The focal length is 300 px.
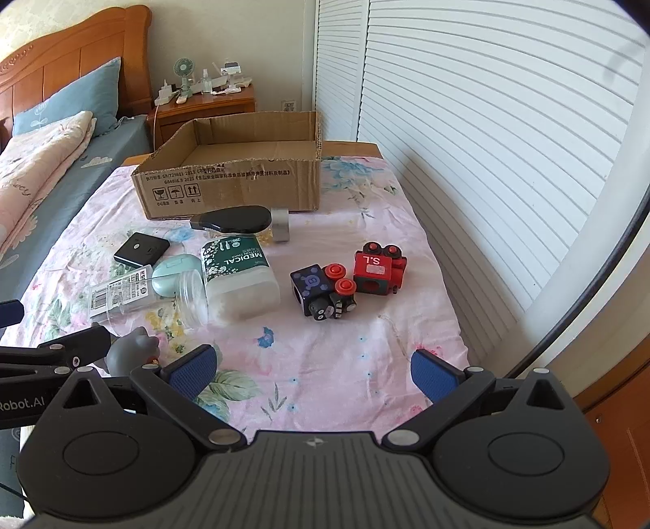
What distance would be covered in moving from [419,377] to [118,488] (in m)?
0.117

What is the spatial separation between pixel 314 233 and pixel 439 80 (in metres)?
0.389

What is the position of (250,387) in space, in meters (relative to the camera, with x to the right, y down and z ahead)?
(-0.052, 0.087, 0.231)

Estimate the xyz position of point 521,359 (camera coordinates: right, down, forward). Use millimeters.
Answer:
(306, 119, 363)

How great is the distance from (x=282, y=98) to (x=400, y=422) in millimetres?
1674

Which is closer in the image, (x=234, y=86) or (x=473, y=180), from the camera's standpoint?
(x=473, y=180)

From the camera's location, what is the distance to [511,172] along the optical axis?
343 mm

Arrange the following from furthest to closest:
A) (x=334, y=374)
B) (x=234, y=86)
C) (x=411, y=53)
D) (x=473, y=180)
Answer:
1. (x=234, y=86)
2. (x=411, y=53)
3. (x=473, y=180)
4. (x=334, y=374)

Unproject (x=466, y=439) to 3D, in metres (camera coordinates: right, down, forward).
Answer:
(0.033, 0.035, 0.053)

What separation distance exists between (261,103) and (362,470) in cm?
173.6

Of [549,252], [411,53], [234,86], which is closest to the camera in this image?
[549,252]

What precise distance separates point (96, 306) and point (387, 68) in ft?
2.483

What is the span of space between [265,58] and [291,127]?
114.0 cm

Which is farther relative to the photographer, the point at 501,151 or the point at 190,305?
the point at 501,151

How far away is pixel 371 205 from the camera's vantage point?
40.1 centimetres

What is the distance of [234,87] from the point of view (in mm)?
1176

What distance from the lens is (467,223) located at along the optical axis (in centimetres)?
46.8

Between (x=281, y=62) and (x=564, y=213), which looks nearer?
(x=564, y=213)

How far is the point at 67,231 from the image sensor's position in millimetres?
379

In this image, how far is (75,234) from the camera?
0.371 meters

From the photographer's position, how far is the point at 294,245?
1.141ft

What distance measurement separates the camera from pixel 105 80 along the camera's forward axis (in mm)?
867

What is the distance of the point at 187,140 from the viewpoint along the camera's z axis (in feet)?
1.605
